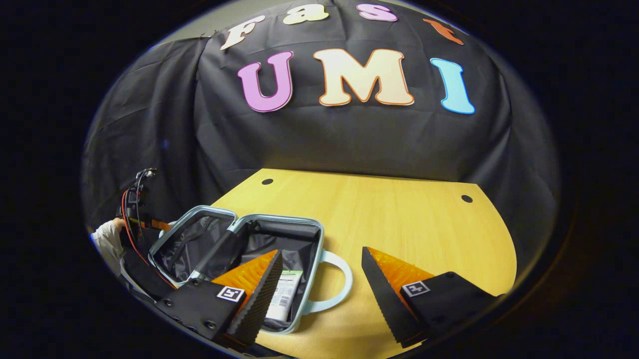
The nearer to the camera, of the white tube at x=282, y=294 and the wooden table at x=399, y=219, is the white tube.
Depth-wise, of the surface at x=218, y=100 and the pale blue suitcase at x=279, y=218, the nearer is the pale blue suitcase at x=279, y=218.
Of the surface at x=325, y=221 and the surface at x=207, y=271, the one in front from the camera's view is the surface at x=207, y=271.
The camera sees the surface at x=435, y=130 at a depth of 494 millimetres.
The range from the camera to the surface at x=396, y=208 is 474 millimetres.
From the lens, the surface at x=380, y=247 is about 349 millimetres away.
The surface at x=358, y=134 sits 596 millimetres from the camera.
